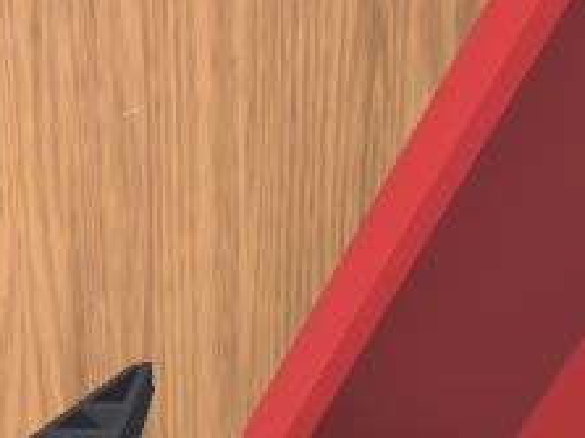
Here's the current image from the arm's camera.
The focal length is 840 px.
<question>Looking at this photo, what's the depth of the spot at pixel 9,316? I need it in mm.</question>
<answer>271 millimetres</answer>
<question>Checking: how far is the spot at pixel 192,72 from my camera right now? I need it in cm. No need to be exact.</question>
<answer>24 centimetres</answer>
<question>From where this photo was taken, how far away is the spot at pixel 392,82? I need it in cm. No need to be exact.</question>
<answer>24 centimetres</answer>
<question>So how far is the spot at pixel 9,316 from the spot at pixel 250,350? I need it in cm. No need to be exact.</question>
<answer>8 centimetres</answer>
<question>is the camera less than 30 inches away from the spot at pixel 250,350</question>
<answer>Yes</answer>
